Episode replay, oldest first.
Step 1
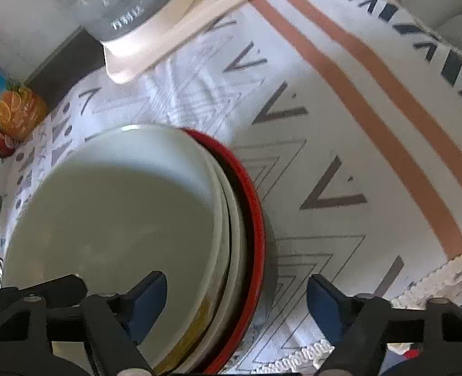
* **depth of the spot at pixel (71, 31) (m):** 0.47
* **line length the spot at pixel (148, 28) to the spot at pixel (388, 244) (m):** 0.32
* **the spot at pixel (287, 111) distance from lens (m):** 0.26
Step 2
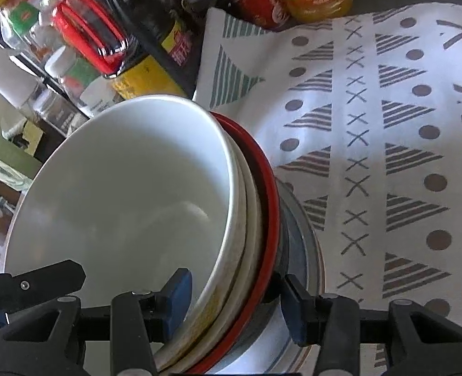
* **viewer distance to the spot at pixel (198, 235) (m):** 0.18
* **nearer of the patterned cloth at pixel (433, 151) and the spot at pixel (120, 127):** spot at pixel (120, 127)
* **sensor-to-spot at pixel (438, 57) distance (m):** 0.26
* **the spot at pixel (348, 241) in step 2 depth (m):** 0.23
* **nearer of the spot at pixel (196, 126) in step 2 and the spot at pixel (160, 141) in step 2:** spot at pixel (196, 126) in step 2
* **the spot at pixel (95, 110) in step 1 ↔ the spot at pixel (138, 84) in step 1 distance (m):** 0.07
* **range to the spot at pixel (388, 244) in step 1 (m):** 0.19
